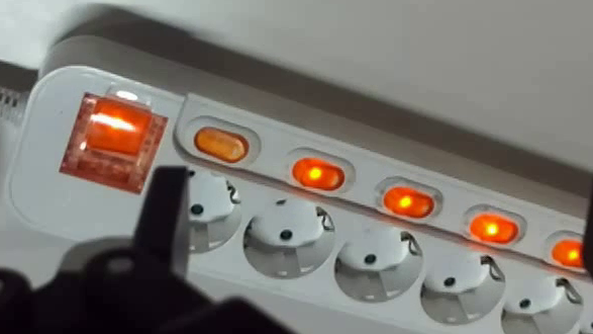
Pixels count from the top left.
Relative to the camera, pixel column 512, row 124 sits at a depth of 0.342 meters.
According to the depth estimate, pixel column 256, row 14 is 0.304 meters from the camera.
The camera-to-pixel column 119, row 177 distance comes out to 0.287 meters.
